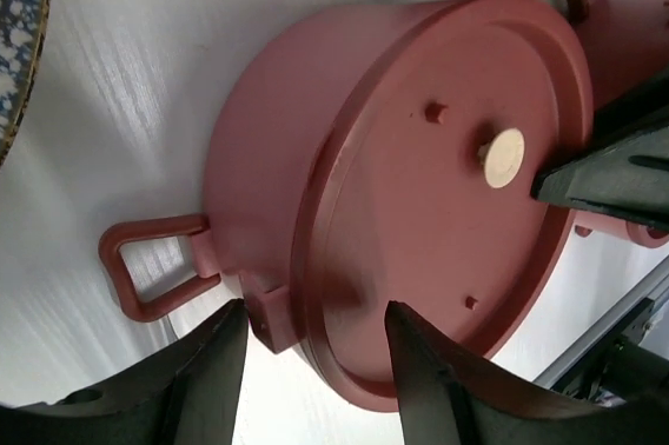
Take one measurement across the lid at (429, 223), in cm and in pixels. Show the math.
Physical span ~ 13.4 cm
Edge pixels: (346, 398), (536, 1)
Span in the image = sqrt((536 - 346)**2 + (398 - 1)**2) = 440 px
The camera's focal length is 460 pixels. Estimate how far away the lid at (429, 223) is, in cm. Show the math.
Distance from the camera = focal length * physical span / span in the image = 460 * 13.4 / 440 = 14.0 cm
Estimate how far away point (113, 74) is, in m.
0.137
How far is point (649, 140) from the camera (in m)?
0.172
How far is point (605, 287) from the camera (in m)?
0.464
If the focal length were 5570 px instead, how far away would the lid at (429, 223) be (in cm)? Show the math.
Distance from the camera = focal length * physical span / span in the image = 5570 * 13.4 / 440 = 169.6 cm
